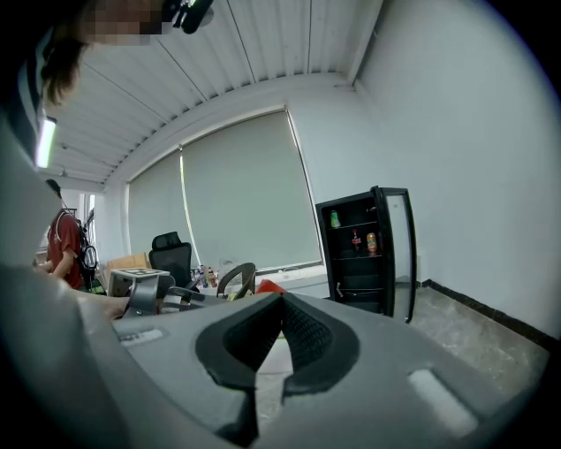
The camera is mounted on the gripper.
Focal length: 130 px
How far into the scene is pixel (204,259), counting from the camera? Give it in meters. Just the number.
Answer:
1.692
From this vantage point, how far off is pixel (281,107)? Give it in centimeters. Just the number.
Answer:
149.1
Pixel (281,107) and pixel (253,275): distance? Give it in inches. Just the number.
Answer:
82.5
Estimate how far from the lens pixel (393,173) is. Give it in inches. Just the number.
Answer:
46.7
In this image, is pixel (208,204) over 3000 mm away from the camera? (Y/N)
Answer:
N
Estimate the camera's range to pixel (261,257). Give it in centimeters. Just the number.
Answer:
158.3
